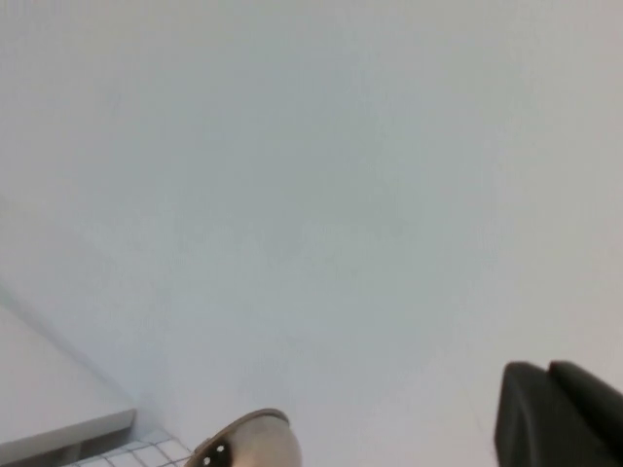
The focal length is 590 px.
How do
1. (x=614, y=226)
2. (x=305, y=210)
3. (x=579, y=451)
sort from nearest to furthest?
(x=579, y=451)
(x=614, y=226)
(x=305, y=210)

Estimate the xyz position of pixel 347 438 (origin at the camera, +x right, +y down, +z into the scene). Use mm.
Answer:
(43, 223, 689)

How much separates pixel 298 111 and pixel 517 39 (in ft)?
0.86

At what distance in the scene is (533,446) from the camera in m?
0.09

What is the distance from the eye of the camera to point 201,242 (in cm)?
81.8

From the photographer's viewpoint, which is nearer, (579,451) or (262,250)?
(579,451)

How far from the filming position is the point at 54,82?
1.00 metres

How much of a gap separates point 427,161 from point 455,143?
34mm

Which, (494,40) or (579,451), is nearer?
(579,451)

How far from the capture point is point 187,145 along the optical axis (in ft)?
2.72

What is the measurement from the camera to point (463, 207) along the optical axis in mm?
605

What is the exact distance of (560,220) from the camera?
54.9 cm

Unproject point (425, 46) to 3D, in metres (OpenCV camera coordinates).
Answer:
(0.122, -0.211, 0.626)

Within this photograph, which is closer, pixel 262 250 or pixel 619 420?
pixel 619 420

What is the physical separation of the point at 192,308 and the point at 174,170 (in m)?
0.20

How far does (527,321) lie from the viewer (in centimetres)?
56.8

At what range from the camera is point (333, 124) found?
2.272 ft

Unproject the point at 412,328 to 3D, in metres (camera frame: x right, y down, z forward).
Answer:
(0.111, 0.089, 0.642)

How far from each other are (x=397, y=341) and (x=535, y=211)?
20.2 cm

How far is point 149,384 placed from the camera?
0.87 metres

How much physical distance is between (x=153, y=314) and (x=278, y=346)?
23.1 centimetres

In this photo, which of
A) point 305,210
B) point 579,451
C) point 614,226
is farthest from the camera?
point 305,210

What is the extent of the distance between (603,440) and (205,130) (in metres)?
0.77
